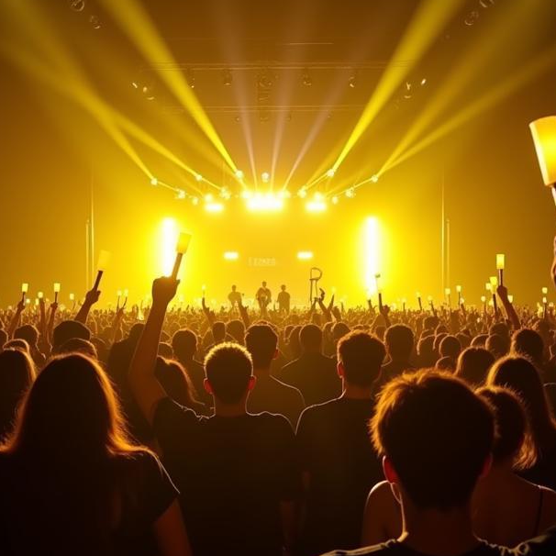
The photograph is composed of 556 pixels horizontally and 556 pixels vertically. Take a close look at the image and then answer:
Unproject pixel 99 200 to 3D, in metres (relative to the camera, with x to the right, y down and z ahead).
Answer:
(-8.82, -3.82, 40.41)

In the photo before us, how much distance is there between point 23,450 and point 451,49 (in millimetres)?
25168

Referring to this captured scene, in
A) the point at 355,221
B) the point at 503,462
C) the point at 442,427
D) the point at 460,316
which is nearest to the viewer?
the point at 442,427

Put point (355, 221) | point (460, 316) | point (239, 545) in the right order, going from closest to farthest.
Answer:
1. point (239, 545)
2. point (460, 316)
3. point (355, 221)

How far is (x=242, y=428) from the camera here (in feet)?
12.9

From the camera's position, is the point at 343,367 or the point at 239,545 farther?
the point at 343,367

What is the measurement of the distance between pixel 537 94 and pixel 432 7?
11.0 meters

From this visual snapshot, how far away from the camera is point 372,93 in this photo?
102ft

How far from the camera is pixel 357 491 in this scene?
4215 millimetres

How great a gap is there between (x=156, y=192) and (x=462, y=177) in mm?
15127

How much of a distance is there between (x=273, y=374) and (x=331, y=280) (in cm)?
3474

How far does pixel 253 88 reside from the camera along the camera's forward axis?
32193 mm

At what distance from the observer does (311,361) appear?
6994 millimetres

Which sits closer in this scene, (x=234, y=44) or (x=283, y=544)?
(x=283, y=544)

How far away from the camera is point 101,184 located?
40094 mm

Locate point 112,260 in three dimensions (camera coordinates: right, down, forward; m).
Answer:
(-8.19, -0.88, 40.38)

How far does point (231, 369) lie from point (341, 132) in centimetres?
3386

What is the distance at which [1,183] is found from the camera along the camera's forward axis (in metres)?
37.0

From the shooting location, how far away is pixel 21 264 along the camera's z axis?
126ft

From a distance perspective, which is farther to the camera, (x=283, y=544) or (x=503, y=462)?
(x=283, y=544)

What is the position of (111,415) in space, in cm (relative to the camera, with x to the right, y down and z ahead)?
(-53, 43, 257)

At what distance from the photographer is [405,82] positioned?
28.9 metres

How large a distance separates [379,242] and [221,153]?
898 centimetres
